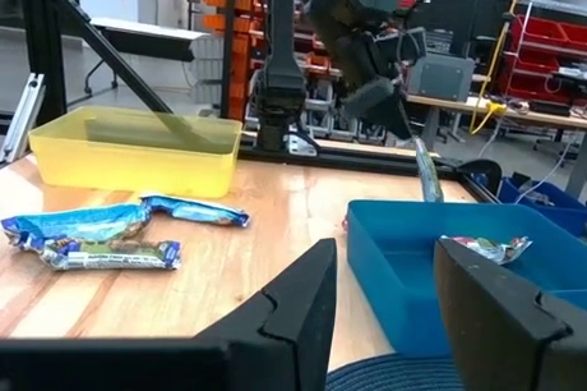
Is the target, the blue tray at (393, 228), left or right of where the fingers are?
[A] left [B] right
[B]
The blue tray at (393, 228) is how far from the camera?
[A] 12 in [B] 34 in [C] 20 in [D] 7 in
[C]
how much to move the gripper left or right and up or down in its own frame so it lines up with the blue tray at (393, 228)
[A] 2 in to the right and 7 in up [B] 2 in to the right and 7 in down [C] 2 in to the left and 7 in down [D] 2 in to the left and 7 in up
[B]
